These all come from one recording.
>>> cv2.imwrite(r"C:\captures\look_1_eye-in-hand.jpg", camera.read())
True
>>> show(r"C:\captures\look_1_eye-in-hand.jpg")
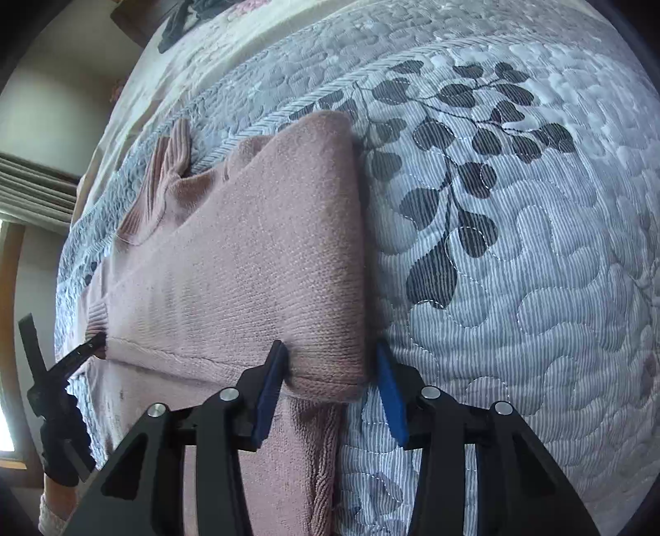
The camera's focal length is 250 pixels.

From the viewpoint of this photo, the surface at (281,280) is 0.124 meters away.
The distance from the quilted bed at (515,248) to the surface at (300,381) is 0.108 meters.
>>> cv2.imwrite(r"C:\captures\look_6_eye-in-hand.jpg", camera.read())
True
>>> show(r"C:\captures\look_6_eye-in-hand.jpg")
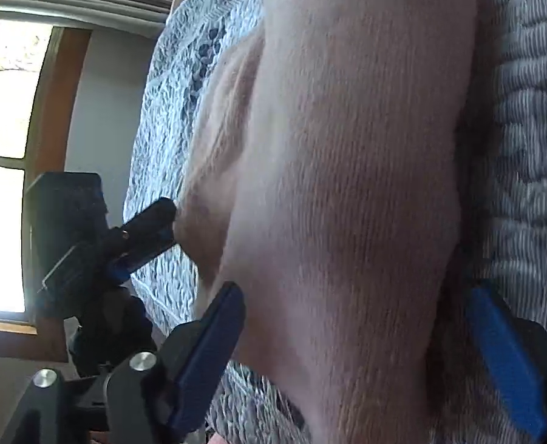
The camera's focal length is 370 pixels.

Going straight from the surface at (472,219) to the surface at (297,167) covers 0.067 meters.
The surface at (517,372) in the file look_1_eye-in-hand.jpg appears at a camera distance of 0.074 meters.
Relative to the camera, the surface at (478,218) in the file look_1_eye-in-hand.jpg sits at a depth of 0.094 meters.
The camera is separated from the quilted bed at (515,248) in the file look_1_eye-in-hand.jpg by 0.084 meters.
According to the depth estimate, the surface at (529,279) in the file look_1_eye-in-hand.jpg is 0.079 meters from the camera.
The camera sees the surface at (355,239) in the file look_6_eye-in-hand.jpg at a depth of 0.107 meters.
